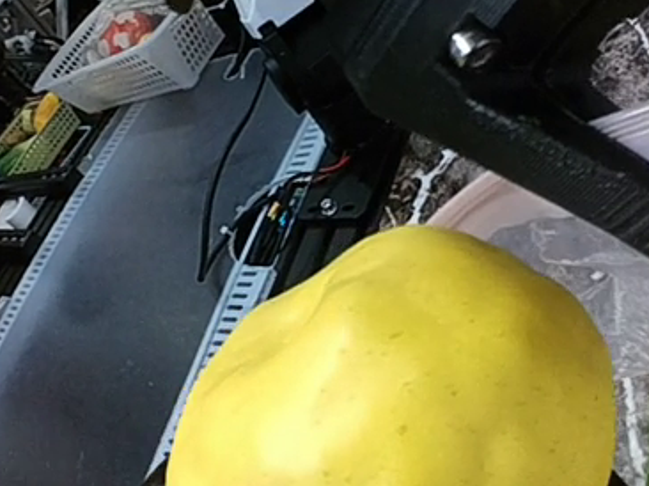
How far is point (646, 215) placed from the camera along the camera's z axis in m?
0.072

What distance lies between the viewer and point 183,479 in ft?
0.266

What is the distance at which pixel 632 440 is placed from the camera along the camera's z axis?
0.283 metres

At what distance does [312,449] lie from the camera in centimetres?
7.0

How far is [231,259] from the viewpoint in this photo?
53.1cm

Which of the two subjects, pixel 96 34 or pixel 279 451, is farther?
pixel 96 34

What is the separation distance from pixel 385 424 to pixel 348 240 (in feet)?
1.344

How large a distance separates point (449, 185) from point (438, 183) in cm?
1.0

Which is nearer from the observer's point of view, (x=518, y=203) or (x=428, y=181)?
(x=518, y=203)

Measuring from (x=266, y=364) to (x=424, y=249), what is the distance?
2.7 cm

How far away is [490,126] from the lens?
0.081 metres

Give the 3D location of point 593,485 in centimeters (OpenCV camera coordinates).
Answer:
(3.5, 3.3, 7.1)

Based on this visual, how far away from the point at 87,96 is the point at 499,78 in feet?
2.919

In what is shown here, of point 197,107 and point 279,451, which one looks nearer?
point 279,451

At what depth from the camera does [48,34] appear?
313.4 centimetres

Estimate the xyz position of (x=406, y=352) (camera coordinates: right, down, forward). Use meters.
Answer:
(0.010, 0.013, 0.072)

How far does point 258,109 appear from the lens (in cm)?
66.6
